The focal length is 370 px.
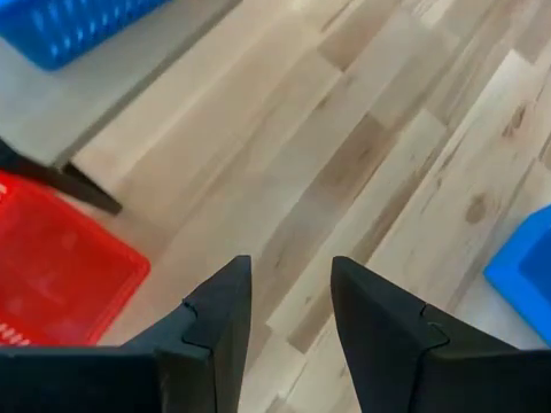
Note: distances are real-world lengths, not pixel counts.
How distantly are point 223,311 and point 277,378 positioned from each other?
28.7cm

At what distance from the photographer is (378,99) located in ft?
1.311

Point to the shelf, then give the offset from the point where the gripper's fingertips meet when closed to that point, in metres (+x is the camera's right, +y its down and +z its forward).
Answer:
[84, 101], offset (-0.105, -0.074, 0.079)

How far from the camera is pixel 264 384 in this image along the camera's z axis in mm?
322

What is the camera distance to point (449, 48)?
0.432 meters

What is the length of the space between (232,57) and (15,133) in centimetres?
24.1

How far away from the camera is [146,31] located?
20.2 cm

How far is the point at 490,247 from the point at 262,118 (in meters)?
0.273

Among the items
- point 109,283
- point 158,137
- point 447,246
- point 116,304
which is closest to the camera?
point 116,304

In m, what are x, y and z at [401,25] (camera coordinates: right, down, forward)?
(0.142, -0.205, 0.424)

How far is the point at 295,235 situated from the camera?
1.158 ft

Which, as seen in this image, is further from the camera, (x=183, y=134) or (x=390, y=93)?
(x=390, y=93)

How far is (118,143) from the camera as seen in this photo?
1.096 ft

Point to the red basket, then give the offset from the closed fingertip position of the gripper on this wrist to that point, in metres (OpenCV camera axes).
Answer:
(4, 270), offset (-0.229, 0.032, 0.185)

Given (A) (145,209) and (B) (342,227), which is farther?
(B) (342,227)

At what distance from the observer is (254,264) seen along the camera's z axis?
1.115 ft

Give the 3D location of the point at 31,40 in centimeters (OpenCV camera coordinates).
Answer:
(-10.4, -7.1, 15.4)

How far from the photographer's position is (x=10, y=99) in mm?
181

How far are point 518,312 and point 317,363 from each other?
0.215 metres
